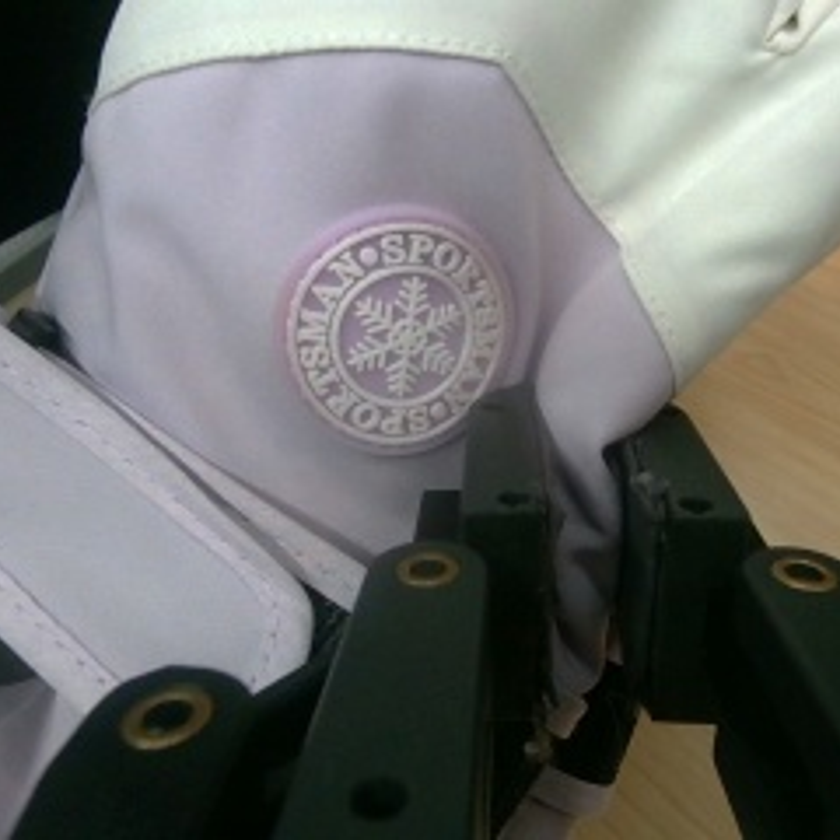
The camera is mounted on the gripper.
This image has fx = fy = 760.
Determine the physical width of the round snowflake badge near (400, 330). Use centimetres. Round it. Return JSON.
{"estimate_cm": 3}
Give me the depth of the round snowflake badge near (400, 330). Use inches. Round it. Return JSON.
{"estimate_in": 4}
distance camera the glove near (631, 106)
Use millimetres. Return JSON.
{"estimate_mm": 91}
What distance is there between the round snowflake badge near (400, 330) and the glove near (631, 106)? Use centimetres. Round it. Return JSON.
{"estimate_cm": 4}
